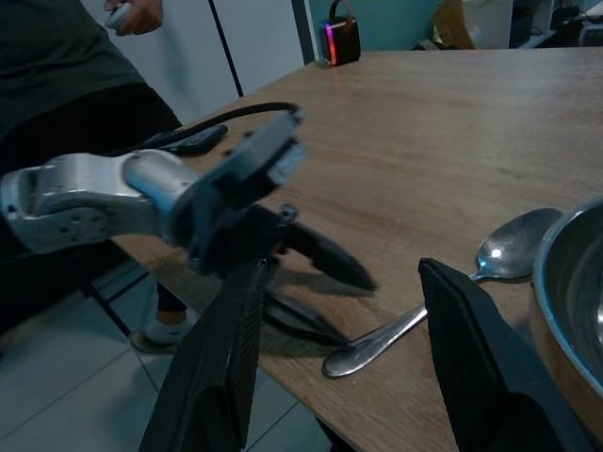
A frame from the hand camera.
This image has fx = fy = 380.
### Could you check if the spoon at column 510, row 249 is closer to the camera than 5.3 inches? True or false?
false

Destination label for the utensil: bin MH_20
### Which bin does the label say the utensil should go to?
Bin MH_20

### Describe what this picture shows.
A robot arm with a dark two-fingered gripper reaches toward a shiny spoon on a brown tabletop, with a bowl at the right and a person standing in the background.

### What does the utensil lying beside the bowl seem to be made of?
It seems to be made of metal.

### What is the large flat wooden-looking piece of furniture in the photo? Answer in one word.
Table

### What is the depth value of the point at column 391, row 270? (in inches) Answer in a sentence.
The camera depth at the point at column 391, row 270 is 9.6 inches.

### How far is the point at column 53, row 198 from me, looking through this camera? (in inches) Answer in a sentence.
The depth of the point at column 53, row 198 is 9.1 inches.

